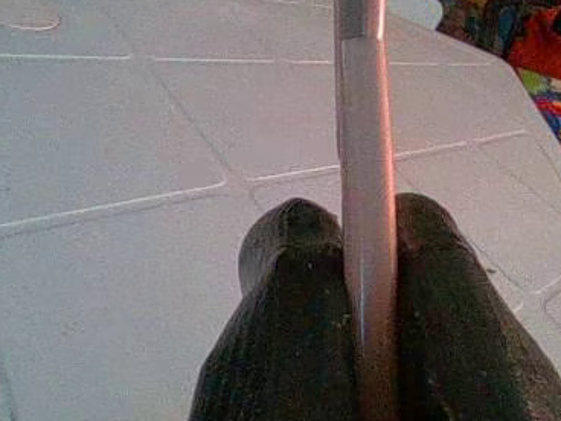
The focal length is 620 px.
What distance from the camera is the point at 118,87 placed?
27.5 centimetres

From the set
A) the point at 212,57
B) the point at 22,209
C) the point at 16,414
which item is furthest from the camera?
the point at 212,57

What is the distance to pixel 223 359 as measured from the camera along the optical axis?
0.07 m

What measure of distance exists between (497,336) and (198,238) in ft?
0.51

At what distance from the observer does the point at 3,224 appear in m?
0.18

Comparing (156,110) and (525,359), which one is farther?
(156,110)

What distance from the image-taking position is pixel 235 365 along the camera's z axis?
2.57 inches

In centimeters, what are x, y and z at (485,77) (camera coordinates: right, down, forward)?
(19.2, -12.5, 56.6)

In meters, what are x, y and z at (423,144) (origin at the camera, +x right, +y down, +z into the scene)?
(0.085, -0.040, 0.365)

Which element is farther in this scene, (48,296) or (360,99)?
(48,296)

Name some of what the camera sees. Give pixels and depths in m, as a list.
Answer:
- pink bar (360,51): 0.085 m

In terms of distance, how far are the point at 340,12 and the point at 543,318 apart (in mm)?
212

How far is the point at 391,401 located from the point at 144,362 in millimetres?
105

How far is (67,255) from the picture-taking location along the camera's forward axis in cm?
18.2

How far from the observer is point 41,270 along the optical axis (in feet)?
0.57

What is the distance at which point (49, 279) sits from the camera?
0.17 metres

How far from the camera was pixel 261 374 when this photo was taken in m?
0.06

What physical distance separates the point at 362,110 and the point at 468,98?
0.43 meters
